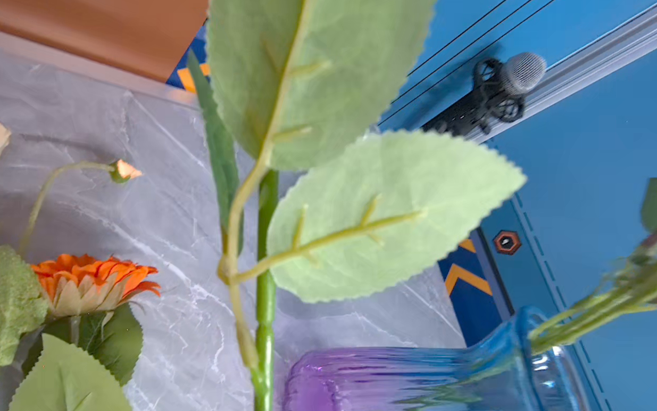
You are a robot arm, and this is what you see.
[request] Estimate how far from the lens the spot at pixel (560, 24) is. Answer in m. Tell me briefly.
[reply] Around 0.608 m.
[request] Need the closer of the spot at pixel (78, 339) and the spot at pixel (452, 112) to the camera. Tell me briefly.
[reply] Going with the spot at pixel (78, 339).
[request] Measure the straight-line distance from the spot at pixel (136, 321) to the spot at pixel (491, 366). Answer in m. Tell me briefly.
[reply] Straight line: 0.246 m.
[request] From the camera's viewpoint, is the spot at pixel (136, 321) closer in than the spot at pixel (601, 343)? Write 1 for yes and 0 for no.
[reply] 1
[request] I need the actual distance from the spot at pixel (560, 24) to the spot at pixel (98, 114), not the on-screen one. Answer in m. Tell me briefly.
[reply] That's roughly 0.635 m.
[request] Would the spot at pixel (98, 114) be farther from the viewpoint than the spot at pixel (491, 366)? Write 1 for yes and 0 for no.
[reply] 1
